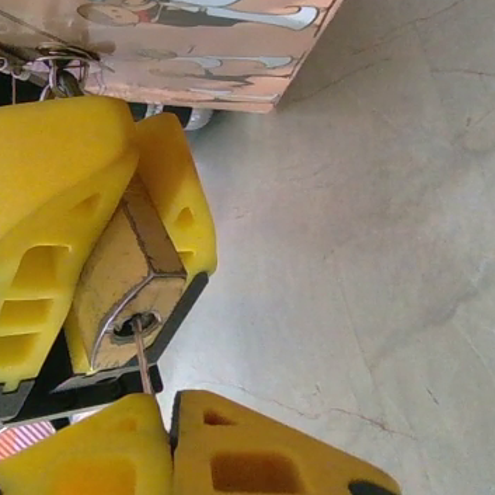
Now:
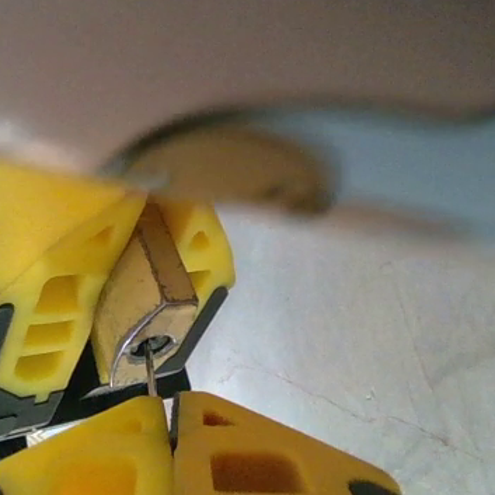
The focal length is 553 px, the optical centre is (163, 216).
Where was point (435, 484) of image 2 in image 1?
hidden
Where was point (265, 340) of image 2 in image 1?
[222, 350]
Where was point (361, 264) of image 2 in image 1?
[307, 257]
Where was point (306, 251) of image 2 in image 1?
[258, 253]
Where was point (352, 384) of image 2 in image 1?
[299, 382]
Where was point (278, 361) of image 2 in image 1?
[233, 370]
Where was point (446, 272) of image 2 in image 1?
[381, 252]
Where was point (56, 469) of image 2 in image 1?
on the gripper
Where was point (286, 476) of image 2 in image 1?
on the gripper
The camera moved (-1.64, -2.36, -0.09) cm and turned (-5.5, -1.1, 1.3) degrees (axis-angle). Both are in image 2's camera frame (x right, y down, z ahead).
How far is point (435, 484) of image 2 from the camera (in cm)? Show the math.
In image 1: hidden, so can't triangulate
Depth by eye ≈ 16.7 cm
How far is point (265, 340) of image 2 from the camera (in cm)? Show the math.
In image 1: (222, 350)
Lens distortion: small
Corrected for the turn = (222, 350) rotated by (5.5, 1.1, -1.3) degrees = (234, 294)
Disparity in y = 294 - 340 = -46 px
Pixels from centre = 294 - 216 = 78 px
Depth = (focal length * move down - pixels from centre * move ahead) / disparity = (553 * (-2.36) - 78 * (-0.09)) / (-46) = (-1305.08 - (-7.02)) / (-46) = -1298.06 / (-46) = 28.2 cm
